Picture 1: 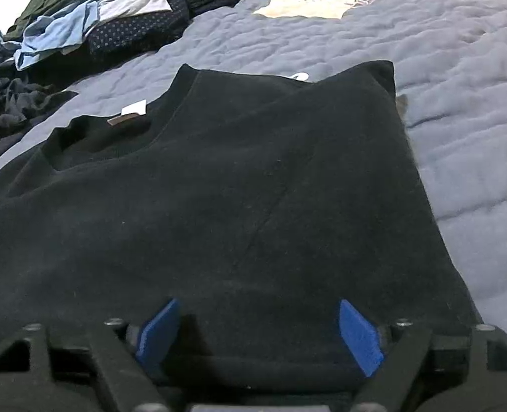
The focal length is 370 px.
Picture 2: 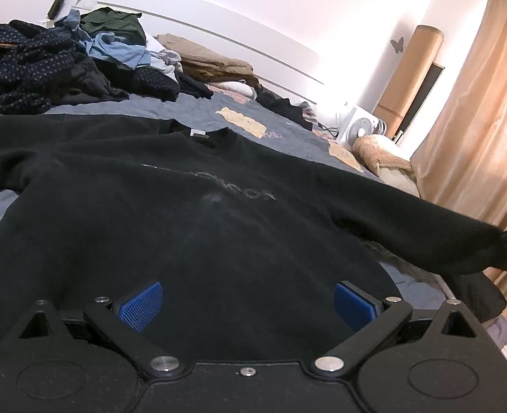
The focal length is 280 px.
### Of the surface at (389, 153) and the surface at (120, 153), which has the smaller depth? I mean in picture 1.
Going with the surface at (389, 153).

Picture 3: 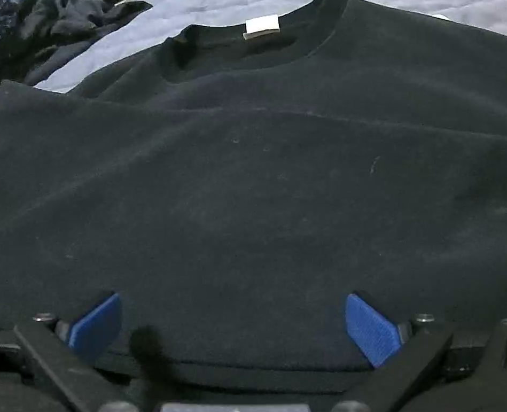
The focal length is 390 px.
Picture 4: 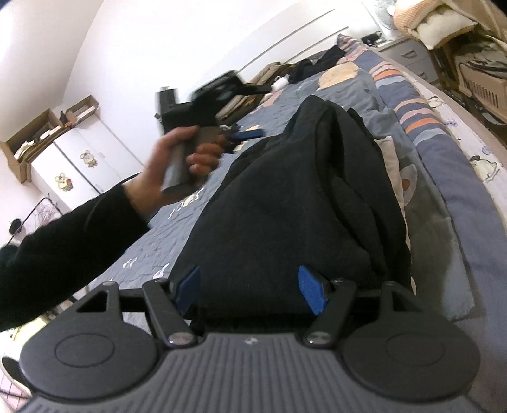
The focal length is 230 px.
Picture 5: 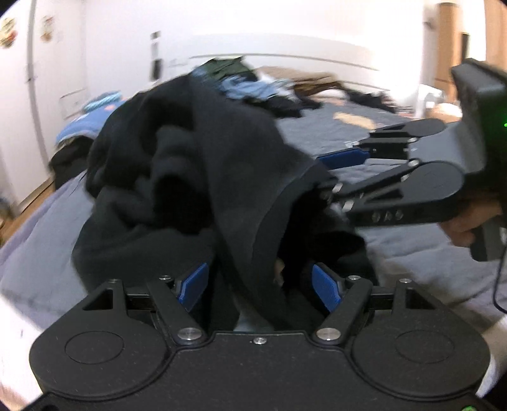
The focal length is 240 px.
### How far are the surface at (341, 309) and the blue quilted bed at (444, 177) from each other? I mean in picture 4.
It comes to 22.3 cm.

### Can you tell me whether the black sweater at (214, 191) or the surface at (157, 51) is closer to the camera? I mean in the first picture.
The black sweater at (214, 191) is closest.

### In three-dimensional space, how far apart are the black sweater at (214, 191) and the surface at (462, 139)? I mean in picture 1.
Close to 17.7 cm.

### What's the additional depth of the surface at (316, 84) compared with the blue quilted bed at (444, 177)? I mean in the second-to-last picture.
Around 70.6 cm, I think.

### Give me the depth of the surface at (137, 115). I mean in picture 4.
I'd estimate 252.8 cm.

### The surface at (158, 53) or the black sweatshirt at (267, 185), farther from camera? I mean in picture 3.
That's the surface at (158, 53).

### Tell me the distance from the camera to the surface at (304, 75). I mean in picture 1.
The camera is 36.4 cm from the surface at (304, 75).

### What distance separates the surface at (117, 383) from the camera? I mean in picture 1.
The camera is 6.3 cm from the surface at (117, 383).

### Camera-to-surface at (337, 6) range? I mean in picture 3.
Its depth is about 33.6 cm.

